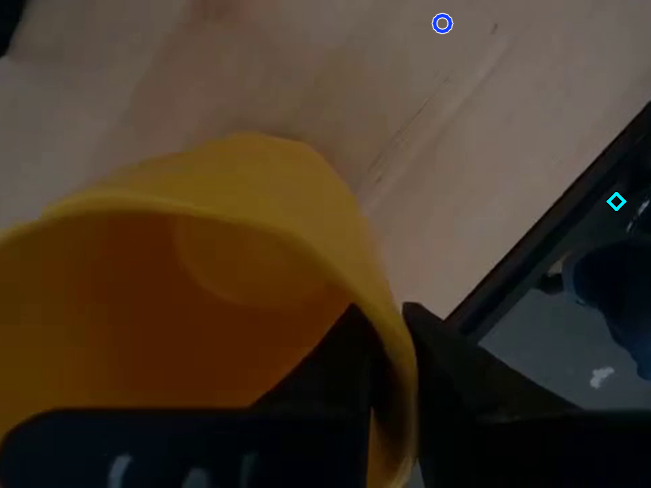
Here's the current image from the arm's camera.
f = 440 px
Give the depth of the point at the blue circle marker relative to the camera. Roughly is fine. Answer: Depth: 15 cm.
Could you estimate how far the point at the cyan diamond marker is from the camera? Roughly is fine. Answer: Close to 18 cm.
